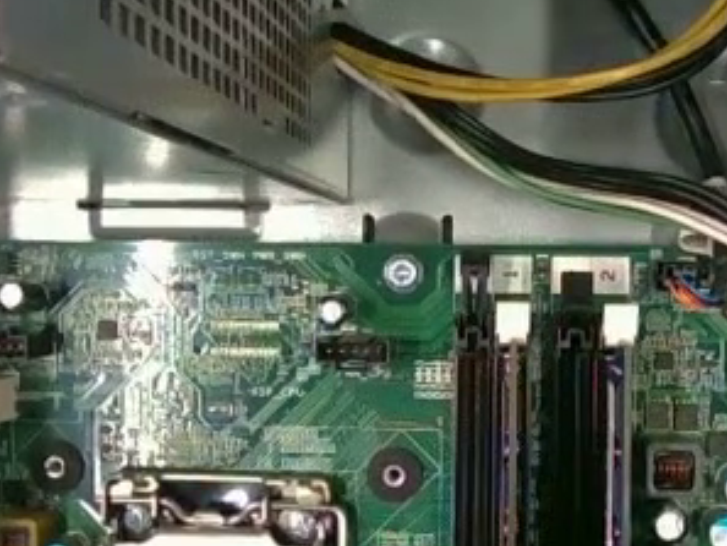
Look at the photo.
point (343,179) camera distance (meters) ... 0.214
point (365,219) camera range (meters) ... 0.217
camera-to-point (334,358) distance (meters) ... 0.209
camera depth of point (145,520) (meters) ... 0.212
